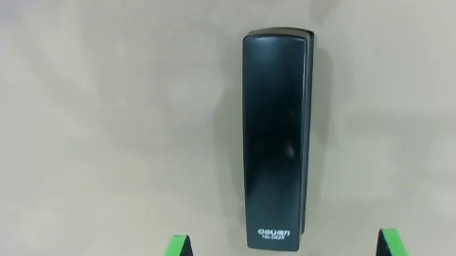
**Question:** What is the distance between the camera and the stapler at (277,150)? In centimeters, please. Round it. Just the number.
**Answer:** 15

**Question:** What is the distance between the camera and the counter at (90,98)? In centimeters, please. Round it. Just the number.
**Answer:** 21

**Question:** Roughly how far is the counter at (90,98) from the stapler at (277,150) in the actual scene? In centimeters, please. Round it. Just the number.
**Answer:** 14

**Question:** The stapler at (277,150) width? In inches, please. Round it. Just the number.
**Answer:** 1

